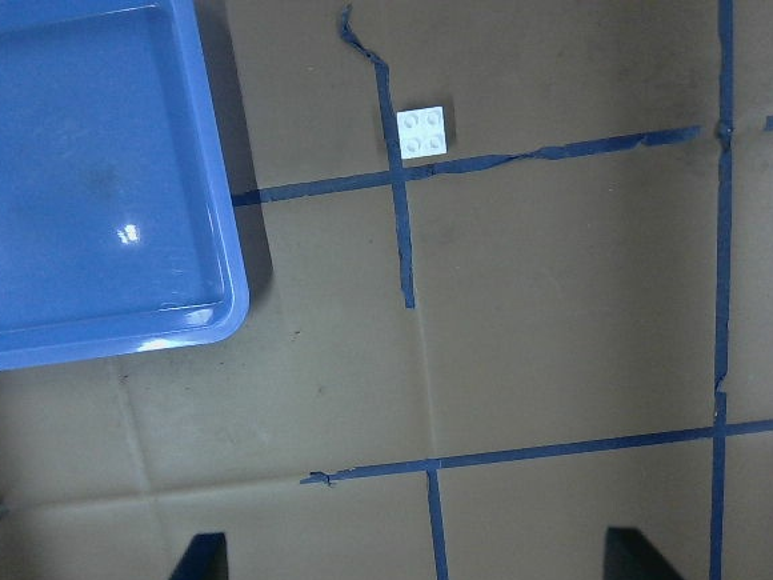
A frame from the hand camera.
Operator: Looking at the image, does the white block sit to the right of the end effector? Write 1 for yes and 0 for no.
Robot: 1
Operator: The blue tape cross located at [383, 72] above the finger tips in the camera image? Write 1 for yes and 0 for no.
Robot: 1
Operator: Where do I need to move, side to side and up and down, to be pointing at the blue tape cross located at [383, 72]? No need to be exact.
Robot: Left: 0 cm, up: 20 cm
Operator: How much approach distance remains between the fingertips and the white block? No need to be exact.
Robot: 29 cm
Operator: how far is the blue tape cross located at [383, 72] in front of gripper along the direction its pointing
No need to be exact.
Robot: 31 cm
